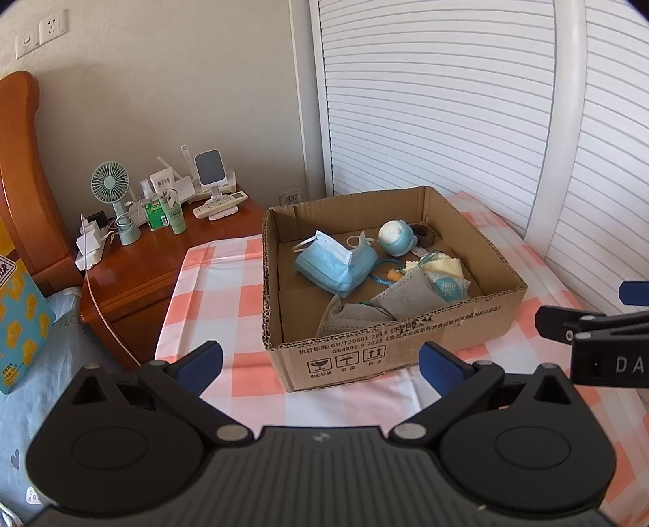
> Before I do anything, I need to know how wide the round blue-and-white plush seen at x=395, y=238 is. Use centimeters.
4.7 cm.
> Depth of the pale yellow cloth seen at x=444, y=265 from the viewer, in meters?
0.333 m.
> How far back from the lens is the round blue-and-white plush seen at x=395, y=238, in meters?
0.364 m.
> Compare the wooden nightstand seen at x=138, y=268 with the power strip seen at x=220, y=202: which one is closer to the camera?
The wooden nightstand.
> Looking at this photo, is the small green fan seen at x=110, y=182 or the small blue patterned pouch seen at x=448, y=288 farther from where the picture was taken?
The small green fan.
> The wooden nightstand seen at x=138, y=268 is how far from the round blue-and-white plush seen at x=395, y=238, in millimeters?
510 mm.
